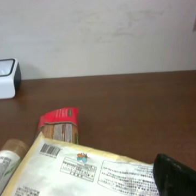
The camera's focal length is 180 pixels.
(1) Camera distance of the barcode at (50, 150), in centimeters? Leave out the unit.
Solution: 22.9
(2) Along the viewing direction, how far away is pixel (142, 186), in centimeters? Leave out the unit.
Solution: 20.7
(3) What's the distance from my viewpoint to pixel (85, 85), in centimeters? Leave out the unit.
Solution: 56.0
(4) Give me the range from the camera to pixel (94, 137). (Unit: centimeters) Leave out the unit.
Solution: 35.7
(5) distance from the barcode at (50, 150) to pixel (94, 137), in centimeters? Leave out the unit.
Solution: 14.0
